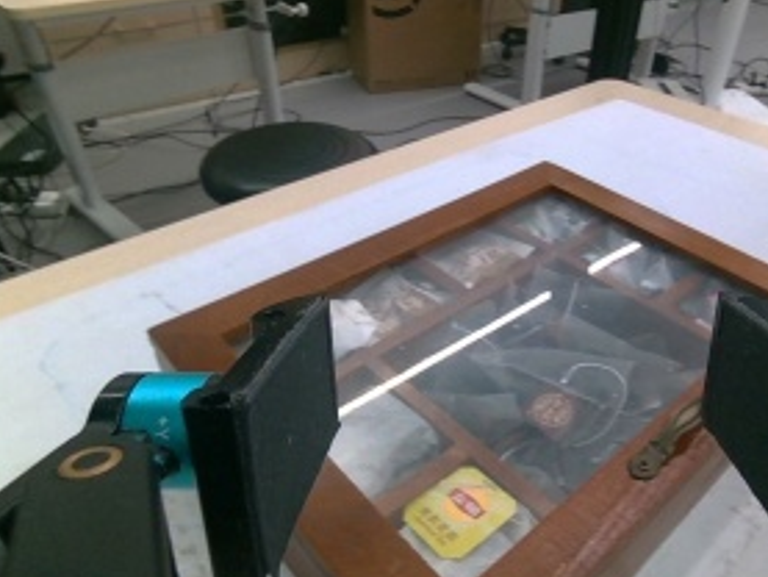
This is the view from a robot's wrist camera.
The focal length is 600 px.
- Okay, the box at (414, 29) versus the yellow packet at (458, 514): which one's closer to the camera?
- The yellow packet
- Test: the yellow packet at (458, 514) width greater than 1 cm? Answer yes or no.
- Yes
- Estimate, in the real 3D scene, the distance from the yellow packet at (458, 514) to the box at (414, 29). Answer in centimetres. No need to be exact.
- 267 cm
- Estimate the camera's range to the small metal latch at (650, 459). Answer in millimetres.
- 213 mm
